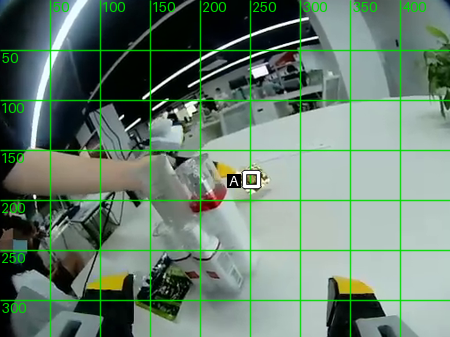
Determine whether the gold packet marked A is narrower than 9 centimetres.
yes
